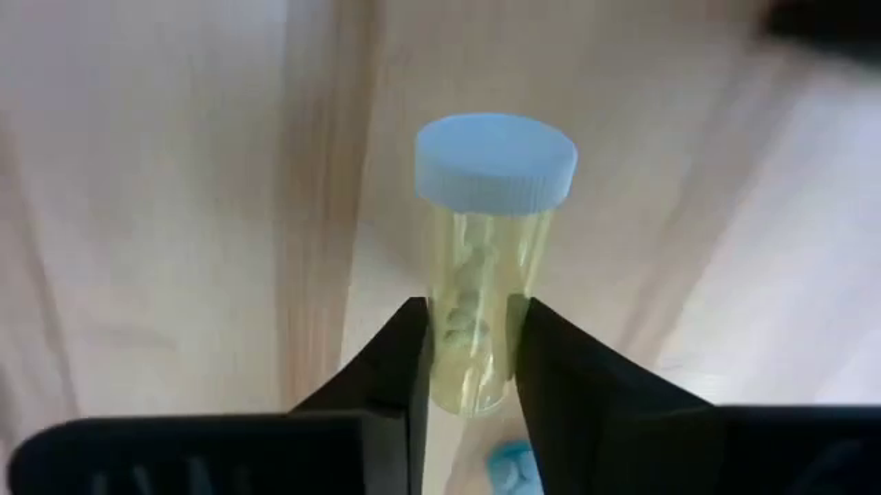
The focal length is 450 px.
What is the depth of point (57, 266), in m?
0.105
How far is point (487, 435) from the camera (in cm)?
15.1
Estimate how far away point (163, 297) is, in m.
0.112
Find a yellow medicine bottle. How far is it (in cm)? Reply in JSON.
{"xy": [482, 261], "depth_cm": 9.1}
